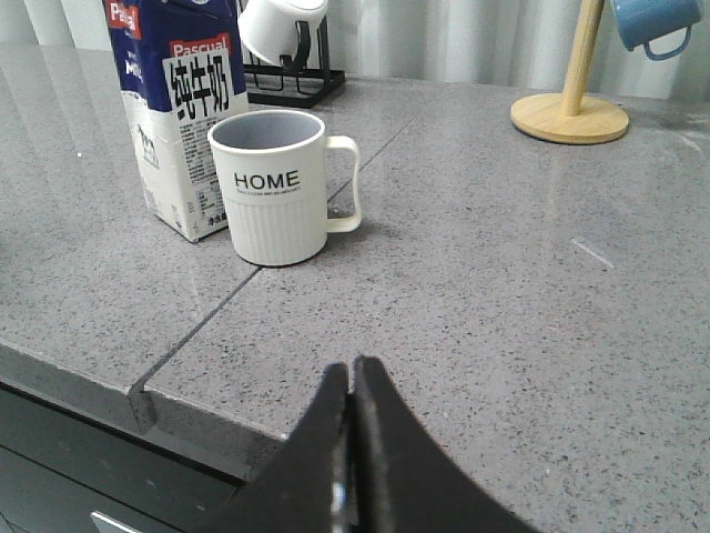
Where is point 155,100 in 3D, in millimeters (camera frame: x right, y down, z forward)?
(-135, -105, 379)

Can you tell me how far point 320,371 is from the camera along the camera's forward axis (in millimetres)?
325

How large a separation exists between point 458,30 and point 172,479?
0.649m

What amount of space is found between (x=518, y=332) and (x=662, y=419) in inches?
3.51

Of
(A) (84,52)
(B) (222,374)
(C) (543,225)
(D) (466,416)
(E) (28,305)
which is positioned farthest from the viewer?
(A) (84,52)

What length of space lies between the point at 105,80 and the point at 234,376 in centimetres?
70.2

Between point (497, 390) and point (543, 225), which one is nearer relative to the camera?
point (497, 390)

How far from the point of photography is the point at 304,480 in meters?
0.072

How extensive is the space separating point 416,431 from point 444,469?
11 mm

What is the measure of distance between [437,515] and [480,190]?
1.529ft

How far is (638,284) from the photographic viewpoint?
382 mm

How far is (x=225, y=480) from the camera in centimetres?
37.3

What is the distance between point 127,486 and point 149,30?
0.359 m

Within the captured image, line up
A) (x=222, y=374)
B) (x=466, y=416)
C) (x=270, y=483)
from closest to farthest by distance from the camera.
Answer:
(x=270, y=483) < (x=466, y=416) < (x=222, y=374)

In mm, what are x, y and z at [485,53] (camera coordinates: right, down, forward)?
(187, -278, 767)

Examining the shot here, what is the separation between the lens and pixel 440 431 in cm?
28.6

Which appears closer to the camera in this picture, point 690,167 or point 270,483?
point 270,483

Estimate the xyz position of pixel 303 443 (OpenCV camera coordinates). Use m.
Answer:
(-0.007, 0.028, 0.081)

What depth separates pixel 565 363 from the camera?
0.323 metres

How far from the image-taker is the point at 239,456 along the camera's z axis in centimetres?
31.6

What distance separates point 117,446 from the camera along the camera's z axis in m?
0.422

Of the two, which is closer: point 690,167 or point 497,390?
point 497,390

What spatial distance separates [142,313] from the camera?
1.233 feet
